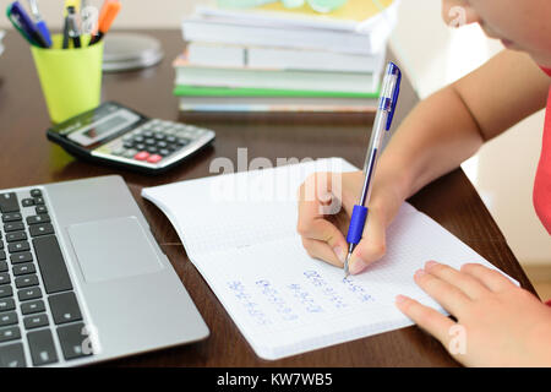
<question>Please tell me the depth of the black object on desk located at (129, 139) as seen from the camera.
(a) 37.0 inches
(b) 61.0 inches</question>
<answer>(a)</answer>
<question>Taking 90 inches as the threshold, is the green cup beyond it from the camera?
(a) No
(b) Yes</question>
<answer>(a)</answer>
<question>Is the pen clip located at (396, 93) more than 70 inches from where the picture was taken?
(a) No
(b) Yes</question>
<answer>(a)</answer>
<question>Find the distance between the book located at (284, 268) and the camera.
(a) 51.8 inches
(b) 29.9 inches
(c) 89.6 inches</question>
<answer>(b)</answer>
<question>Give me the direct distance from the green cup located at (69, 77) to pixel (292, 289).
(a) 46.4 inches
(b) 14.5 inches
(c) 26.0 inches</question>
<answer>(b)</answer>
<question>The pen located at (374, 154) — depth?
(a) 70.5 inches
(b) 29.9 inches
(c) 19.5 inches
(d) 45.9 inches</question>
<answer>(b)</answer>
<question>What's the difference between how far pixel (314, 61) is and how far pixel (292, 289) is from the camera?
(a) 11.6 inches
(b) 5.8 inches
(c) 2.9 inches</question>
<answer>(a)</answer>
